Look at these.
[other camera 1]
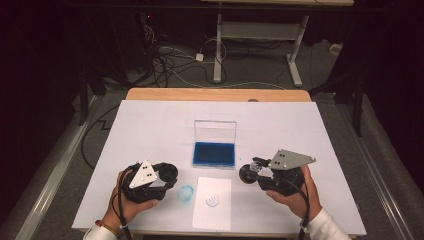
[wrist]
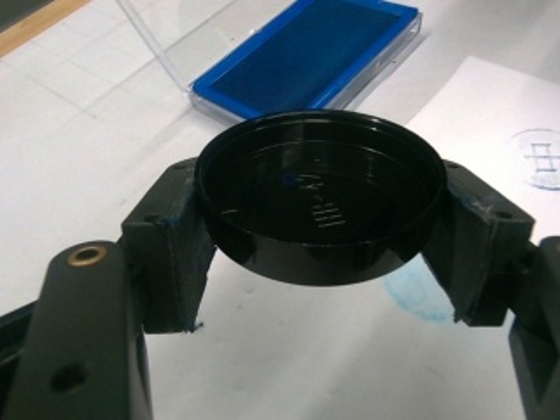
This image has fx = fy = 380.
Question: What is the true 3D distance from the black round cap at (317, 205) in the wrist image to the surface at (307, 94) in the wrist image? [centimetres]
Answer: 14.6

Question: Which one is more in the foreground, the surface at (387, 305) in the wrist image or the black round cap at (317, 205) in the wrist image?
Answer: black round cap at (317, 205) in the wrist image

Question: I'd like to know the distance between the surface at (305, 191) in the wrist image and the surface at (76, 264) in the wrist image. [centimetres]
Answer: 5.1

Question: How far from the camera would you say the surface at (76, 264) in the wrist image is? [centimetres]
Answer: 6.7

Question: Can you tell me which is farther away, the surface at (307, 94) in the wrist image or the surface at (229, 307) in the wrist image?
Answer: surface at (307, 94) in the wrist image

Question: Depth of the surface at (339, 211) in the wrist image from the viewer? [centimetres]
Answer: 8.8

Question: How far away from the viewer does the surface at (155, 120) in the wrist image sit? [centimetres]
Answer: 25.5

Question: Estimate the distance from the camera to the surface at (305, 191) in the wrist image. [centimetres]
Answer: 9.3

